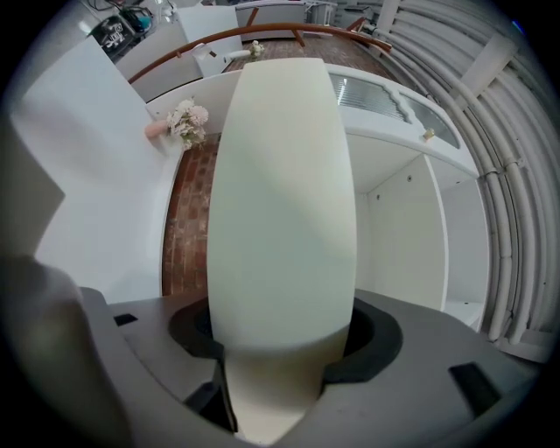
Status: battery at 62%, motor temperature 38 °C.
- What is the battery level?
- The battery is at 62%.
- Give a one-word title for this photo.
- Gripping
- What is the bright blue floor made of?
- The floor isn't blue; it is reddish-brown and looks like brick.
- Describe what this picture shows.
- A gripper holds a long pale board in front of white furniture, with a brick-patterned floor, light-colored flowers and white pipes around it.
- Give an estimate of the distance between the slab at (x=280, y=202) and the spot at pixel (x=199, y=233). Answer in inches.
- Approx. 21.4 inches.
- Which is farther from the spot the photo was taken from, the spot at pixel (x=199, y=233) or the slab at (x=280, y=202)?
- The spot at pixel (x=199, y=233).
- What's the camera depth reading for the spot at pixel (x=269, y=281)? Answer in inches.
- Approx. 2.2 inches.
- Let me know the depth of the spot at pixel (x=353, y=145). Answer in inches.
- Approx. 8.0 inches.
